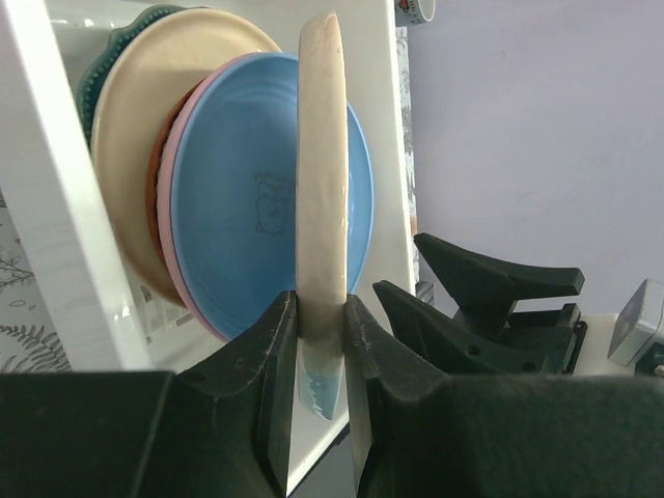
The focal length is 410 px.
> What's the spatial distance between the surface at x=612, y=308 and the surface at x=77, y=304 (cm)? Reply in plain English.
The distance is about 81.7 centimeters.
> What's the spatial distance between the surface at x=147, y=74 and the surface at x=168, y=285 (cm)? Reply in plain English.
The distance is about 12.8 centimeters.
> What's the spatial distance between the surface at x=108, y=188 and the surface at x=23, y=356 (cm)? Reply in plain English.
The distance is about 14.7 centimeters.
> Tell me how far into the scene the surface at x=633, y=245 sits, measured from the camera. (in cm) Reply in plain English.
Approximately 66.1 centimeters.
> What is the depth value of the surface at x=168, y=285 (cm)? Reply in plain English.
I'd say 26.3 centimeters.
> distance from camera to the surface at x=147, y=74 (cm)? Reply in plain English.
23.1 centimeters, roughly.
> Which is nearer to us in this shot, the surface at x=108, y=188 or the surface at x=612, y=308? Reply in plain English.
That would be the surface at x=108, y=188.
> I need to know which is nearer the camera, the surface at x=77, y=304 or the surface at x=23, y=356. Reply in plain English.
The surface at x=77, y=304 is the nearer one.
